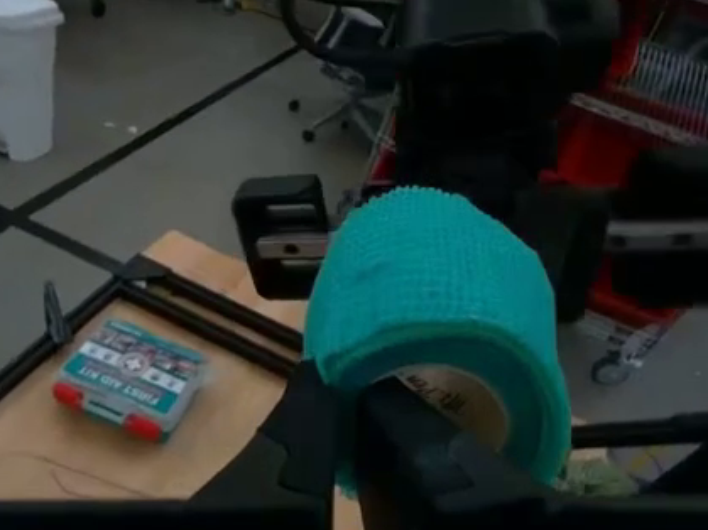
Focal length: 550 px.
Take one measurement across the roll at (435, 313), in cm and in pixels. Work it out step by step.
True size ≈ 4.8 cm
Opposite edges: (322, 270), (558, 361)
Size in pixels = √((558 − 322)² + (361 − 270)²) = 253 px
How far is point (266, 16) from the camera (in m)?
4.59
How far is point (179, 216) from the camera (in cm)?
224.3
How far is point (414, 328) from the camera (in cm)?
9.1
